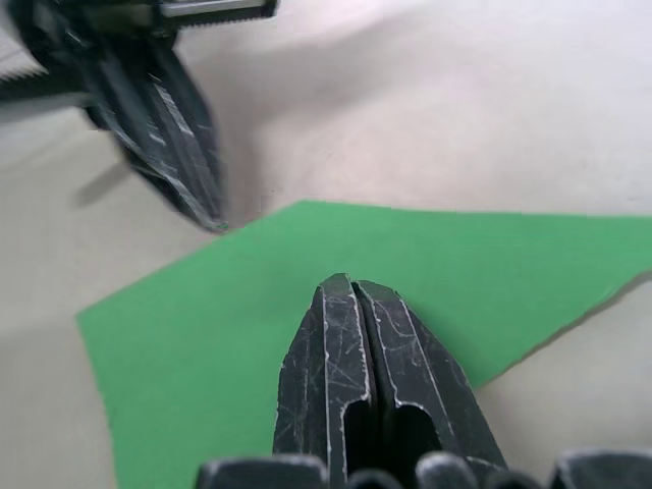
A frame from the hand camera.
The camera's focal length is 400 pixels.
| lens-to-spot at pixel (x=533, y=433) distance | 8 centimeters. |
| estimated 3D distance, the spot at pixel (x=533, y=433) to the spot at pixel (x=433, y=260) | 5 centimeters. |
| the spot at pixel (x=369, y=309) camera distance | 8 centimeters. |
| the spot at pixel (x=572, y=204)/the spot at pixel (x=331, y=380) closer to camera | The spot at pixel (x=331, y=380). |
| the spot at pixel (x=84, y=247) observed depth | 15 centimeters. |
| the spot at pixel (x=433, y=260) camera depth | 11 centimeters. |
| the spot at pixel (x=70, y=99) depth | 14 centimeters. |
